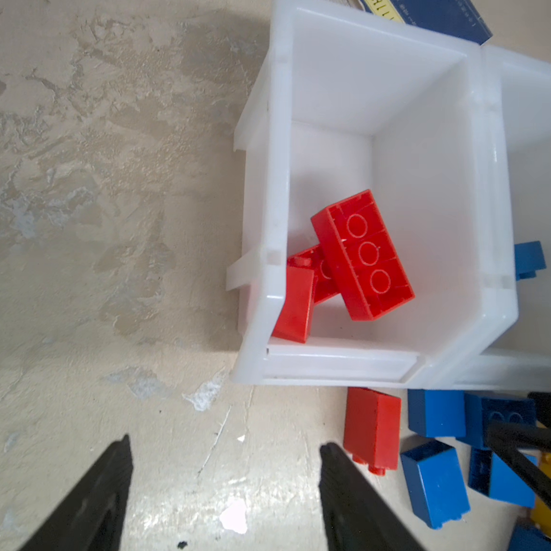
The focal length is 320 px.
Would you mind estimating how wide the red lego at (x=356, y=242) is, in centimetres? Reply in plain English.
A grasp on the red lego at (x=356, y=242) requires a jaw opening of about 4 cm.
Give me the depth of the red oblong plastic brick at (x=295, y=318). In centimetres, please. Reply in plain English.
The red oblong plastic brick at (x=295, y=318) is at a depth of 18 cm.
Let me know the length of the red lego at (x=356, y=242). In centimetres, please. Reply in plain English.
The maximum extent of the red lego at (x=356, y=242) is roughly 6 cm.
